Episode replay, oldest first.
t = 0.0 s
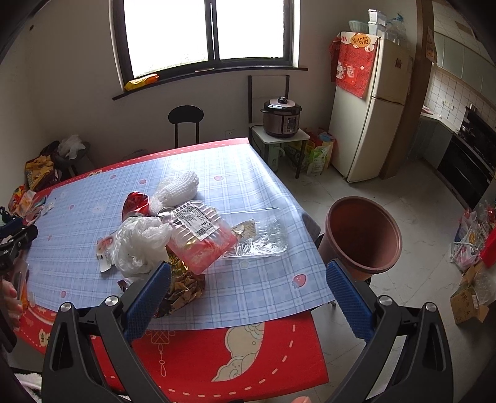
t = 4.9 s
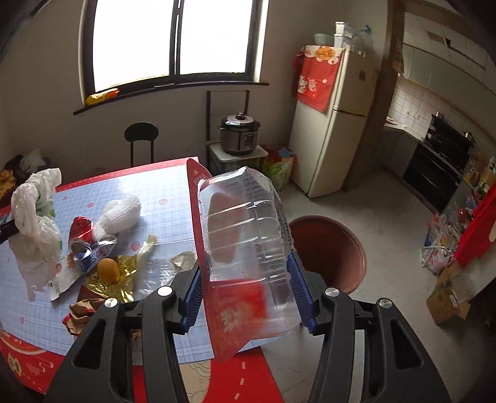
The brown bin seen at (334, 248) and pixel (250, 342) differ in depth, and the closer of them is pixel (250, 342).
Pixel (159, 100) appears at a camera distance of 44.5 in.
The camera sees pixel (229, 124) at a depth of 47.2 in.
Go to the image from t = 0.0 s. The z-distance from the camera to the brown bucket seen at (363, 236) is 22.9 in.
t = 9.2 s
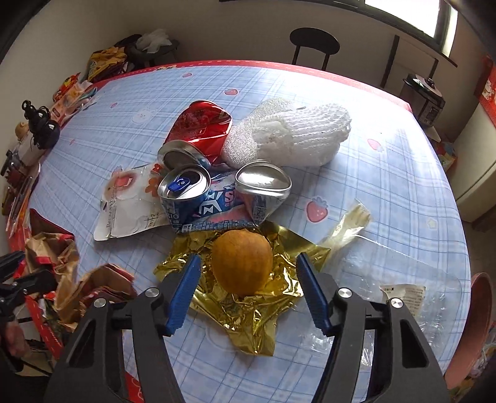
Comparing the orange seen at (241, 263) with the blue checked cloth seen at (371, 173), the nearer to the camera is the orange.
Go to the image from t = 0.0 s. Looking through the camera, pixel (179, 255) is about 13.6 in away.
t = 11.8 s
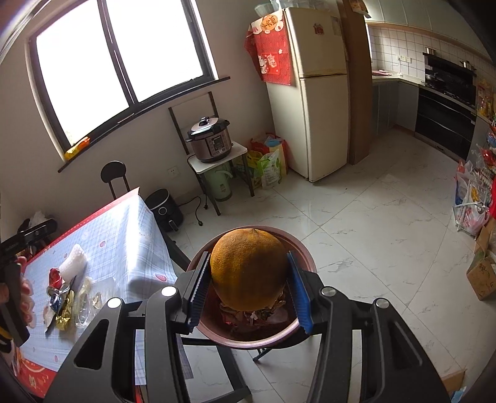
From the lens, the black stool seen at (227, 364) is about 26.8 in away.
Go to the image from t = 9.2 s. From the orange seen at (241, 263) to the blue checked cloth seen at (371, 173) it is 8.1 in.
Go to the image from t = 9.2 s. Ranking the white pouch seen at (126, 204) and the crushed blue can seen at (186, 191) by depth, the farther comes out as the white pouch.
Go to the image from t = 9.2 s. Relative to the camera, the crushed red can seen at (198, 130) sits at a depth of 8.8 in.
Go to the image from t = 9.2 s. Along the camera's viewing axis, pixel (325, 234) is 7.3 in out.
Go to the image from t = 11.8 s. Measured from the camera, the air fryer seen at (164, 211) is 54.1 in away.
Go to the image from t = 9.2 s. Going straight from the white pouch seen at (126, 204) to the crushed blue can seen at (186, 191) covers 4.2 in.
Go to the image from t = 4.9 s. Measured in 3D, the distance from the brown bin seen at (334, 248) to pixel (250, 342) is 16.5 in.
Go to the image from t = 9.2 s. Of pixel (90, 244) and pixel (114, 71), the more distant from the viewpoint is pixel (114, 71).
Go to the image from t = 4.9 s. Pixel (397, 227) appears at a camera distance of 61.9 in.
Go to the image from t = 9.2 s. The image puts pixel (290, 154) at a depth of 6.4 in.
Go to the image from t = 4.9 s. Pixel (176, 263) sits 13.8 in from the camera.
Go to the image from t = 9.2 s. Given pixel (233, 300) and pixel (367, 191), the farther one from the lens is pixel (367, 191).
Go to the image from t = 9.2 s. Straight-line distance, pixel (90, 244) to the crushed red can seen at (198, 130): 8.8 in.
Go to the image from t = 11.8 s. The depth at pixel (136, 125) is 45.8 in.
